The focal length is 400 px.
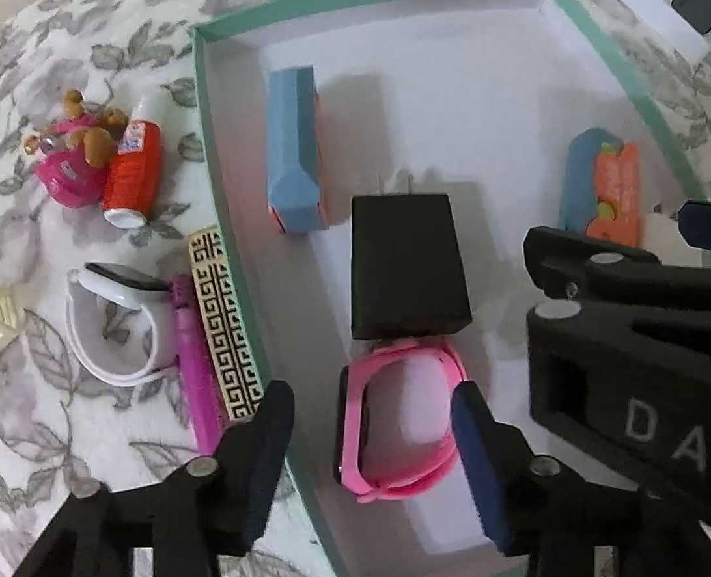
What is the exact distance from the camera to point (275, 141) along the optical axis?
0.136 m

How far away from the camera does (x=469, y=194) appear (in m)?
0.173

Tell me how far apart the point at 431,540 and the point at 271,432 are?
0.325 ft

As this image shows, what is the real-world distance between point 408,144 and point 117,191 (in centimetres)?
13.9

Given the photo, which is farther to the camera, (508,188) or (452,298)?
(508,188)

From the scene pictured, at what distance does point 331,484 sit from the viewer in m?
0.147

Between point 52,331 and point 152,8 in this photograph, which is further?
point 152,8

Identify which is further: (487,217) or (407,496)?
(487,217)

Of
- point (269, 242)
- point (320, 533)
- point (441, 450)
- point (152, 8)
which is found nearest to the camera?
point (320, 533)

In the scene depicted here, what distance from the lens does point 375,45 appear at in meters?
0.195

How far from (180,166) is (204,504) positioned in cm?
16.6

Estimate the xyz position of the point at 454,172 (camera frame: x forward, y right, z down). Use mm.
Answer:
(176, 46, -54)

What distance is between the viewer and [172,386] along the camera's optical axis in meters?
0.158

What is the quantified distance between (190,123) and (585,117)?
219mm

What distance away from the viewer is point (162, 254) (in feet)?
0.561

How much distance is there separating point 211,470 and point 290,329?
0.089 meters

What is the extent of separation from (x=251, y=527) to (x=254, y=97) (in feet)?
0.633

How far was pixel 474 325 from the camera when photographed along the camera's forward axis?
16.0cm

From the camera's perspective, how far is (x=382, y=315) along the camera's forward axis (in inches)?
5.22

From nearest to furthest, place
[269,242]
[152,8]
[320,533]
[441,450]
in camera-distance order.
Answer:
1. [320,533]
2. [441,450]
3. [269,242]
4. [152,8]

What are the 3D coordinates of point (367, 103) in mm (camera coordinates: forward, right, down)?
(185, 6, -93)

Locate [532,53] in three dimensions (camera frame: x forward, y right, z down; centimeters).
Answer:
(19.6, 10.8, -14.5)

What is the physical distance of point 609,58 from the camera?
0.175 m
